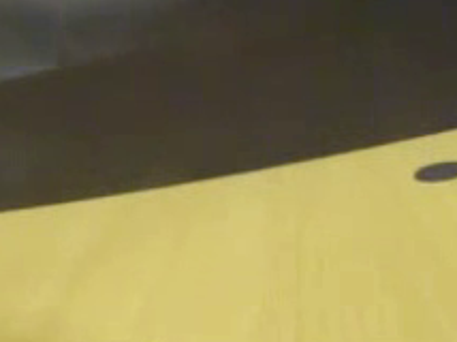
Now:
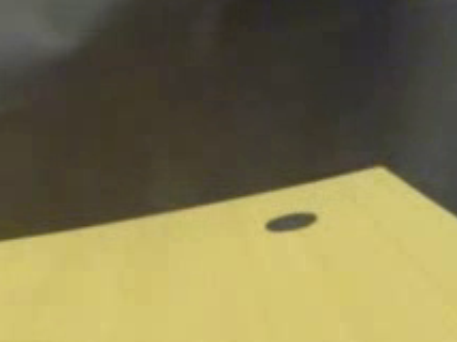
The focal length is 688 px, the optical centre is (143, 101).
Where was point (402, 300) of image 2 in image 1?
out of view
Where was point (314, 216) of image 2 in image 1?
out of view
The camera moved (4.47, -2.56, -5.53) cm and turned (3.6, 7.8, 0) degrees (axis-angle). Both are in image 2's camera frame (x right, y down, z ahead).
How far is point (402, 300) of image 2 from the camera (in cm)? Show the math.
Same point in image 1: out of view, so can't triangulate
Depth by eye: about 41.7 cm
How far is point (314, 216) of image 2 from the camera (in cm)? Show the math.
Same point in image 1: out of view, so can't triangulate
Depth by eye: about 64.6 cm
